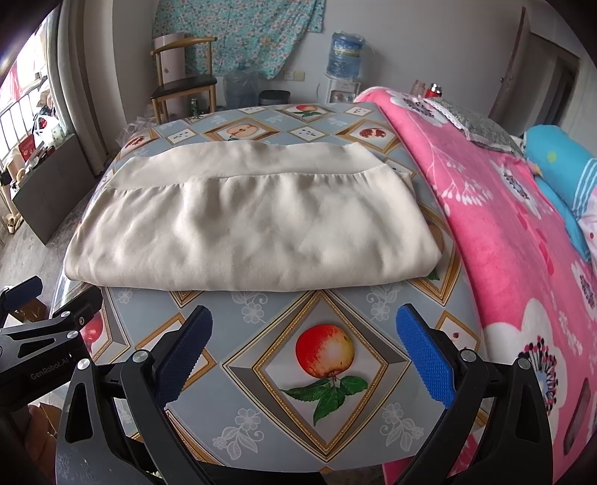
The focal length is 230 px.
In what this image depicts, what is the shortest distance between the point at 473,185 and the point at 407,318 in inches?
16.84

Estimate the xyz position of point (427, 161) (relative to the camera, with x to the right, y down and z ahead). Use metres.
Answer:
(0.260, -0.177, 0.417)

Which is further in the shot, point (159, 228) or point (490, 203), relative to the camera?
point (490, 203)

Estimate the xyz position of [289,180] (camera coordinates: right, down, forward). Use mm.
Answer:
(-20, -84, 290)

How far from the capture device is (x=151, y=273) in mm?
193

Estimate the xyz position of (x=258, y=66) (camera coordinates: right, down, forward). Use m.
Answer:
(-0.367, -1.411, 1.382)

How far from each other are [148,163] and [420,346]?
1.439 ft

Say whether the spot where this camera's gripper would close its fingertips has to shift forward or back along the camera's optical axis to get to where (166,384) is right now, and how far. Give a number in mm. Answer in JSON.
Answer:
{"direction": "back", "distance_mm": 74}

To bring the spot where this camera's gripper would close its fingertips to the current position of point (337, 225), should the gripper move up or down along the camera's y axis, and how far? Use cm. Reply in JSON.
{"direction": "up", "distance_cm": 5.8}

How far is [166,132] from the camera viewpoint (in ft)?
1.452

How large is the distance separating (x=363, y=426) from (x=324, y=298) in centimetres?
13.9

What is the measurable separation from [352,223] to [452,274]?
148mm

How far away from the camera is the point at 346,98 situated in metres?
1.523

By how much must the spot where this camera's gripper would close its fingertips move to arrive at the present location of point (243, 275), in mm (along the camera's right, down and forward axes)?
(-57, -9, 74)

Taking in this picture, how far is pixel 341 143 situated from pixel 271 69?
1.551m

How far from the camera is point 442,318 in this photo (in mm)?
218

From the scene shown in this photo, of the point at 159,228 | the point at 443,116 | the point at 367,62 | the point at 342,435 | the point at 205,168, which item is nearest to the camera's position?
the point at 342,435

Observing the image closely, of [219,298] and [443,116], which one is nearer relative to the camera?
[219,298]

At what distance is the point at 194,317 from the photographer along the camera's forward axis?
0.087 m

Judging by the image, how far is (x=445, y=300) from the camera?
23.0cm

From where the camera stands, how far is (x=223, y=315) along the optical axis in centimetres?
21.1

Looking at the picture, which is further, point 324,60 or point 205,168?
point 324,60

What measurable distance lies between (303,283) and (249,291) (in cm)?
6.0

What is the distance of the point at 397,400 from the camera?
0.558 feet

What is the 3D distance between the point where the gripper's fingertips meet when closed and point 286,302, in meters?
0.103

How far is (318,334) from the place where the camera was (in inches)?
8.28

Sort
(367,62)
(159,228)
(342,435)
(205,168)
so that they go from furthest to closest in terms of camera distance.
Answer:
(367,62)
(205,168)
(159,228)
(342,435)
